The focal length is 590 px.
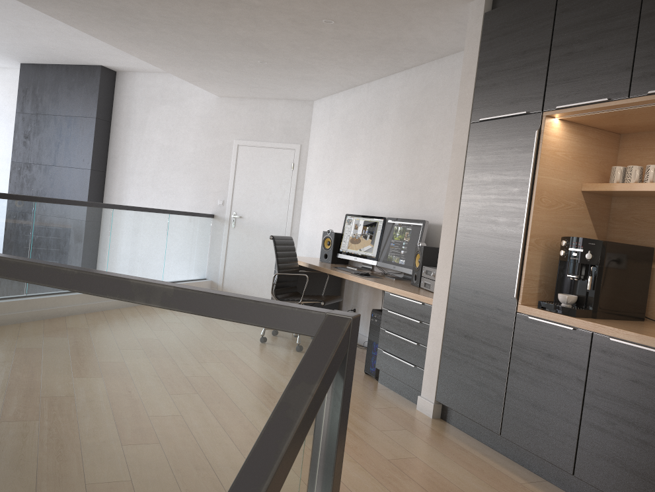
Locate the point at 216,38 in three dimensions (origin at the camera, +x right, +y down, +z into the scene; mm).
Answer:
(-1002, -1870, 5285)

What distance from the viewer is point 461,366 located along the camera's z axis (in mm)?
3573

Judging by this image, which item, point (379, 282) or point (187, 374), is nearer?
point (187, 374)

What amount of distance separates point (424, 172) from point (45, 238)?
347 centimetres

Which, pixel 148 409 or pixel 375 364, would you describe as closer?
pixel 148 409

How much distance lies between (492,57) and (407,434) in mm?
2311

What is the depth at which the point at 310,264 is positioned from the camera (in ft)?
18.7

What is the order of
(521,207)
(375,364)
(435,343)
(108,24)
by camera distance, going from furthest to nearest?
(108,24) → (375,364) → (435,343) → (521,207)

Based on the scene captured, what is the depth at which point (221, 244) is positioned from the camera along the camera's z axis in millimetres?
7971

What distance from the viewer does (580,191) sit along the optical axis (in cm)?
330

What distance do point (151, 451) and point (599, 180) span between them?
9.74 ft

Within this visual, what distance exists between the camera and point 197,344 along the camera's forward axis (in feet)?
3.99

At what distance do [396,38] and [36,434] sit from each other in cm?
414

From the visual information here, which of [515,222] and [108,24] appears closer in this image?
[515,222]

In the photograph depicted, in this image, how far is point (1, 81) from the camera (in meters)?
9.30

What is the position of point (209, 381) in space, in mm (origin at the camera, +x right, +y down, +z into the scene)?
(-242, 279, 1205)

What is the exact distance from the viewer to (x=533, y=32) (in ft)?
10.8

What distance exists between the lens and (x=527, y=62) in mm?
3297

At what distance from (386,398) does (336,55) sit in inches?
122

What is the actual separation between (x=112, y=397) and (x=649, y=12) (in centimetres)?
273

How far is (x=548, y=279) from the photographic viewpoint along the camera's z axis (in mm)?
3255

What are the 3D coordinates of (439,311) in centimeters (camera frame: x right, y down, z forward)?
(73, 42, 382)

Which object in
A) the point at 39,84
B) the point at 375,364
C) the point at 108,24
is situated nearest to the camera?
the point at 375,364
